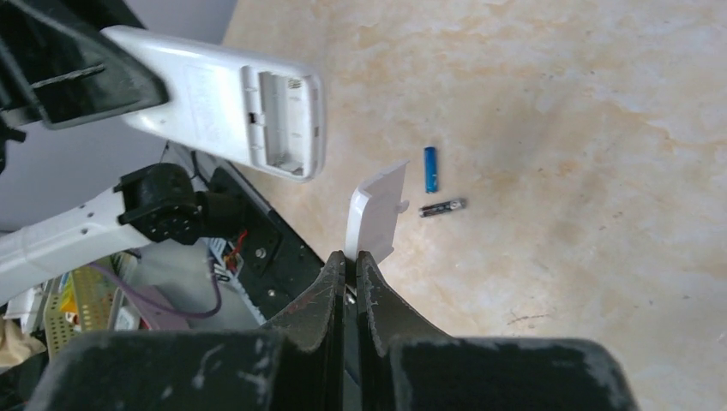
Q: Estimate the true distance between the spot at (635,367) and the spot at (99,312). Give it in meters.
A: 0.848
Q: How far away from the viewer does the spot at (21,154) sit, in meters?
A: 0.585
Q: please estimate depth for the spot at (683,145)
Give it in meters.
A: 0.235
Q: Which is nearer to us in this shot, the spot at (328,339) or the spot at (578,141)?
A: spot at (328,339)
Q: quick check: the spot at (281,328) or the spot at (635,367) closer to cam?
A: spot at (281,328)
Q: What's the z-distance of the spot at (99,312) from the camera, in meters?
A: 0.716
